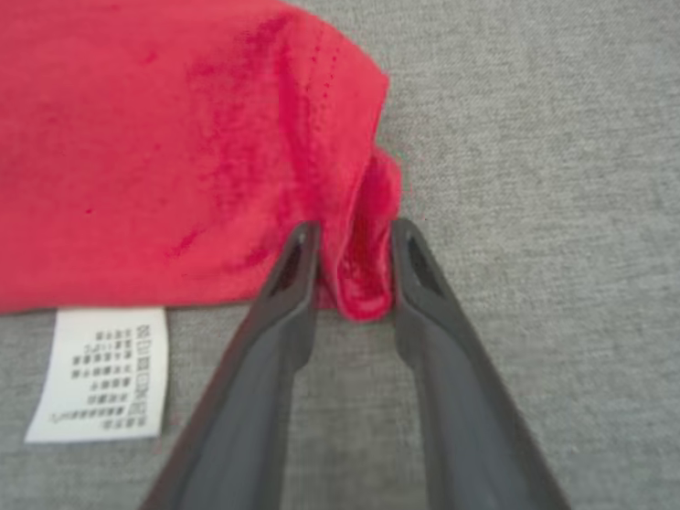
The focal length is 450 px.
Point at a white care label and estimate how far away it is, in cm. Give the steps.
Pixel: (104, 374)
Edges: (95, 309), (98, 441)
Span in pixels = sqrt((98 - 95)^2 + (441 - 309)^2) = 132 px
Physical span ≈ 2.7 cm
Depth = focal length * physical span / span in pixels = 450 * 2.7 / 132 = 9.2 cm
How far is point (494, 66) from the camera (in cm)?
12.4
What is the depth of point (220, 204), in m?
0.101
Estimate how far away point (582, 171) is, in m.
0.108
